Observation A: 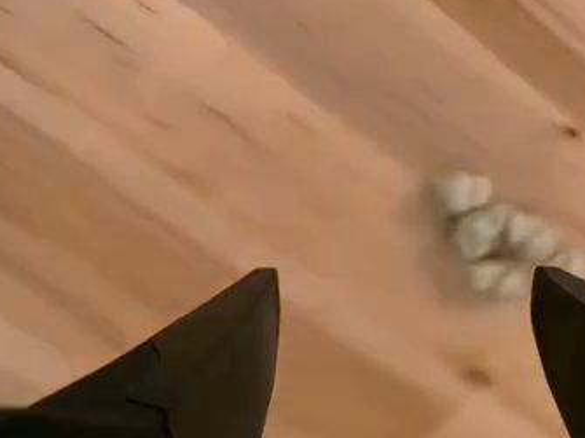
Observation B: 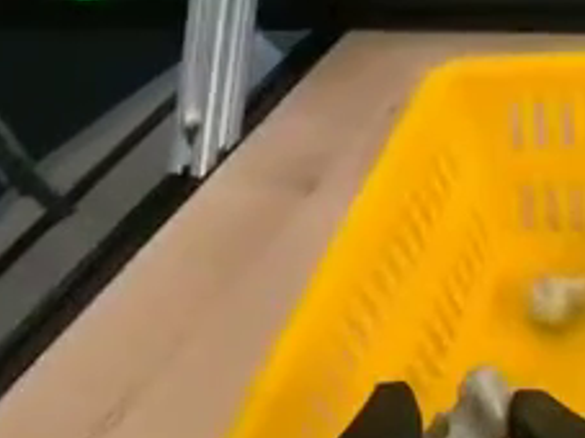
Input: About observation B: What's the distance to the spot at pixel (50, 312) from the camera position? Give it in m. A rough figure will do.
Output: 0.30 m.
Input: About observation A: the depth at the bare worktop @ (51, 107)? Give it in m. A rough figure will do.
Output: 0.17 m.
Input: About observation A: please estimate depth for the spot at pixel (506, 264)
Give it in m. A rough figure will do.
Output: 0.18 m.
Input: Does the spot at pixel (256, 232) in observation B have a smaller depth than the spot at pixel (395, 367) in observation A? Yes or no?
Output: No.
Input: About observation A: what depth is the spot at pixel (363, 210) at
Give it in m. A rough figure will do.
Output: 0.18 m.
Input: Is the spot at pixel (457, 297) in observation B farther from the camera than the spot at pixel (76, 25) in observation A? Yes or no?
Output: Yes.
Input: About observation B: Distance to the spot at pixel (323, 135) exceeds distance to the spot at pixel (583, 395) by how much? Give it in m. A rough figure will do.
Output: 0.14 m.
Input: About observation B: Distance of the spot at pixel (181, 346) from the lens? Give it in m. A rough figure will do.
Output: 0.26 m.
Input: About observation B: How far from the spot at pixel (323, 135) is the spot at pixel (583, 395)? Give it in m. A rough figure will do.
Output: 0.17 m.
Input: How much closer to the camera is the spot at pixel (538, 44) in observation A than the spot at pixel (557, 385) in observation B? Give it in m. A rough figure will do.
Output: 0.04 m.
